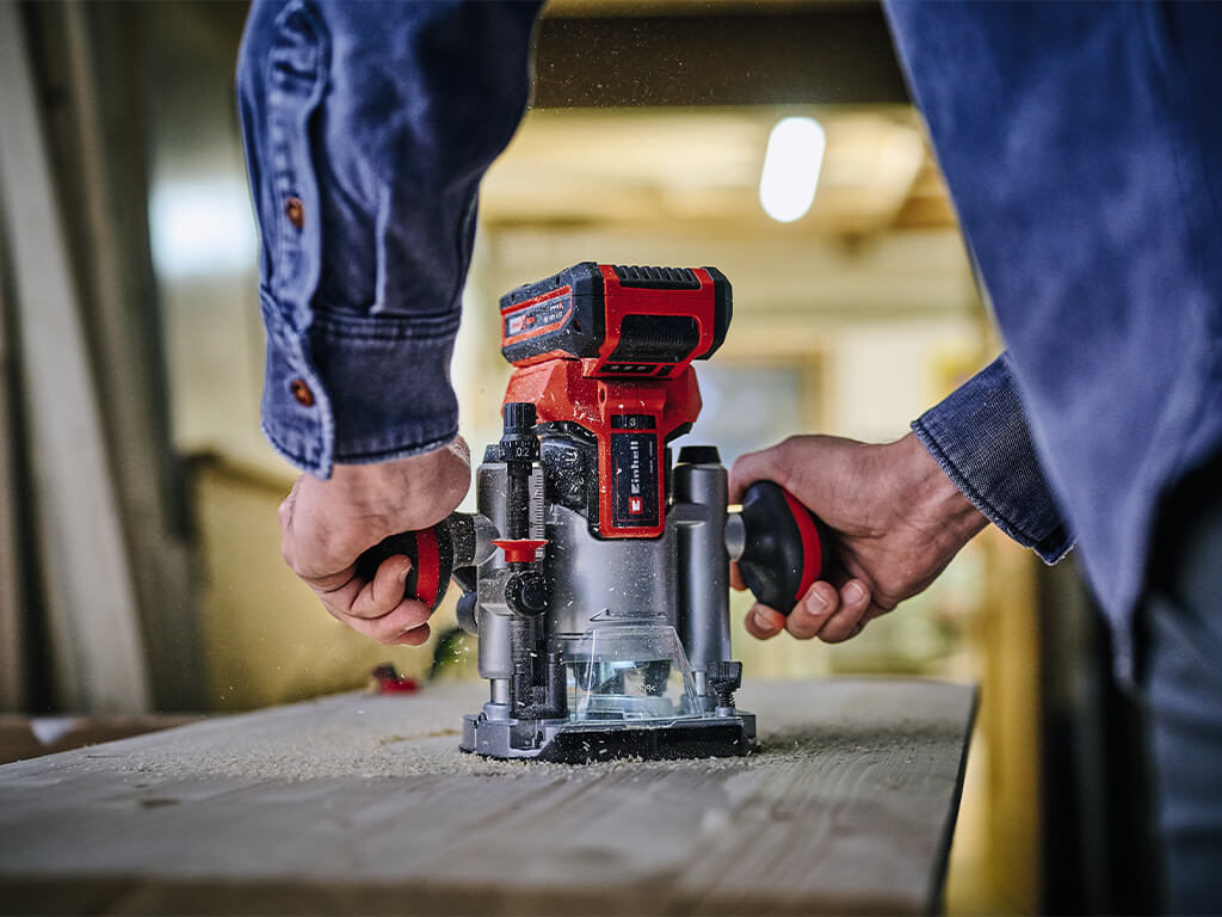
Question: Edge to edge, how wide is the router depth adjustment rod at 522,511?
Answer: approx. 0.7 inches

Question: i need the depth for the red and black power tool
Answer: approx. 41.1 inches

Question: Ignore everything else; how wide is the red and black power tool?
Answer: approx. 9.9 inches

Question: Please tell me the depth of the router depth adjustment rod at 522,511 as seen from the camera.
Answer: approx. 40.9 inches

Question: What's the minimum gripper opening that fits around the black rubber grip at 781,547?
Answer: approx. 2.2 inches

